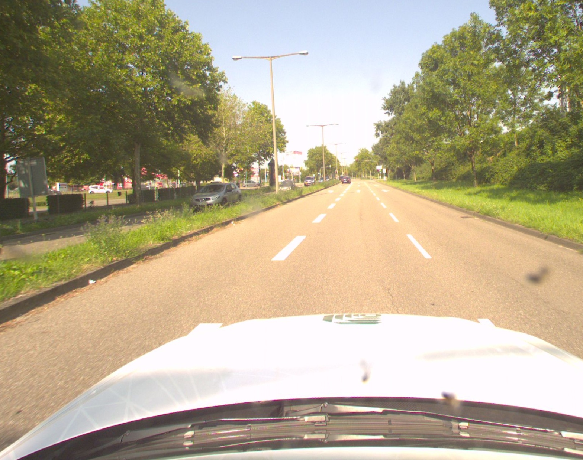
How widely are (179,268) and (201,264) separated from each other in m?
0.38

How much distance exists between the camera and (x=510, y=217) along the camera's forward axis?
10334 millimetres

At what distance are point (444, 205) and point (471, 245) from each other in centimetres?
1124

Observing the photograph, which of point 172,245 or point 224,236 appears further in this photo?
point 224,236

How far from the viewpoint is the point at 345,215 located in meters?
15.2

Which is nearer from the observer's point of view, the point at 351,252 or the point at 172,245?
the point at 351,252

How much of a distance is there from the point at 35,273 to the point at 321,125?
179 ft

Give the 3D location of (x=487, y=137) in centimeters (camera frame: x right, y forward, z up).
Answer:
(1344, 2239, 613)

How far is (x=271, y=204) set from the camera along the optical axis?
64.9ft

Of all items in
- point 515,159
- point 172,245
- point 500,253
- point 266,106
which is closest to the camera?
point 500,253

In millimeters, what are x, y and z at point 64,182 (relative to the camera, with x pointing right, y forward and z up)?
(-19129, 34264, 4274)

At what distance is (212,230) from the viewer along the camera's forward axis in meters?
11.8

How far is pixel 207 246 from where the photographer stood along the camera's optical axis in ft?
29.9

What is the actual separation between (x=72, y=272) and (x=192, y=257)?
7.41 ft

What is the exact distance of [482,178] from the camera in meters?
29.9

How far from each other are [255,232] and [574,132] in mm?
20651

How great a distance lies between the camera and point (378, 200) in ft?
77.5

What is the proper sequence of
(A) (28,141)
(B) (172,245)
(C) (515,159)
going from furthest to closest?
(A) (28,141)
(C) (515,159)
(B) (172,245)

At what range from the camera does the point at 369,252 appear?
7.62 metres

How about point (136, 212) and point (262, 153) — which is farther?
point (262, 153)

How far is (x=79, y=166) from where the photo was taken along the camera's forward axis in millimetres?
28893

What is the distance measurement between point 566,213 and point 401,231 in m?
5.18

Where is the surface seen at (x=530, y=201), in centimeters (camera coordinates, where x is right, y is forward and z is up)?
(1007, 1383, 109)
